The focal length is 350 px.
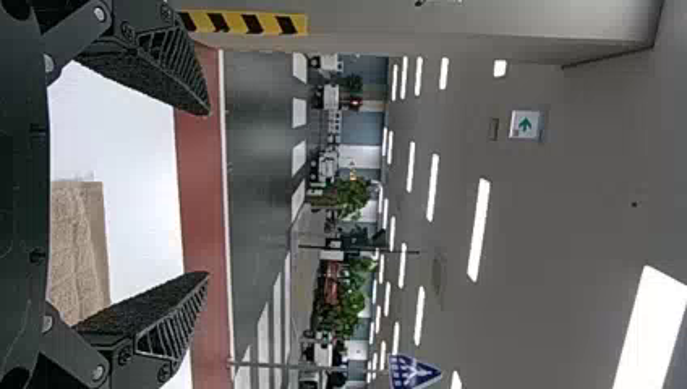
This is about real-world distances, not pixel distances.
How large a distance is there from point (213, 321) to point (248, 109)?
2.166 metres

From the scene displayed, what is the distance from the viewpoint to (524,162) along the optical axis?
127.58 inches

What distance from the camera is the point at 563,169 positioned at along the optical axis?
264.4cm

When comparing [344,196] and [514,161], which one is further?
[344,196]

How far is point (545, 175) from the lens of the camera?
9.412 ft

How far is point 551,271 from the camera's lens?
2.726 m

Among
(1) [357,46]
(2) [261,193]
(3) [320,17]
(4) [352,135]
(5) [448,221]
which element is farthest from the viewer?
(4) [352,135]

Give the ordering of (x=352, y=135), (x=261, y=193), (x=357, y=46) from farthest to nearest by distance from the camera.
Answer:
(x=352, y=135)
(x=261, y=193)
(x=357, y=46)

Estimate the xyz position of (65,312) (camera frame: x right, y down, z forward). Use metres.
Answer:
(-0.258, 0.111, 0.322)

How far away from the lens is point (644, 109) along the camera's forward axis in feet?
6.325

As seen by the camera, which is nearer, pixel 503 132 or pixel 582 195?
pixel 582 195

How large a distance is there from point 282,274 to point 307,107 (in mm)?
4277

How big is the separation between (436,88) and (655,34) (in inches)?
194.52

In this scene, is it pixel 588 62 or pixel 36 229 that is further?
pixel 588 62

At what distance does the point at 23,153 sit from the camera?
108 mm

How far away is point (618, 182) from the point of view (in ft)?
6.853

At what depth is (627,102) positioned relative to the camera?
2.040 metres

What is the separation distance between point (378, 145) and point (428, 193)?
6.676 meters

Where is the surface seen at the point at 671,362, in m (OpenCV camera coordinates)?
(1.593, 0.823, 1.696)

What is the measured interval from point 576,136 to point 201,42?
270.3 centimetres

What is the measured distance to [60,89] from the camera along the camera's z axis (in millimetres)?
312

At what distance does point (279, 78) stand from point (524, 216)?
381.1 cm

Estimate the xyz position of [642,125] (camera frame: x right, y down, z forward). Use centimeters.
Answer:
(166.2, -37.5, 193.2)
